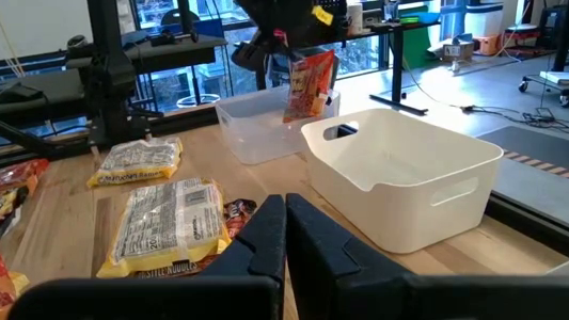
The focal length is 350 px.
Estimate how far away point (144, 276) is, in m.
0.296
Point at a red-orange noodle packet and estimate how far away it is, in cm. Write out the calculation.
Pixel: (310, 85)
Endpoints: (305, 117), (315, 54)
Apparent size = √((315 − 305)² + (117 − 54)²) = 64 px
True size ≈ 10.9 cm
Depth = focal length × true size / apparent size = 350 × 10.9 / 64 = 59.6 cm
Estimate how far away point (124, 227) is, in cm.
32.8
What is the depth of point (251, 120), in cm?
56.4
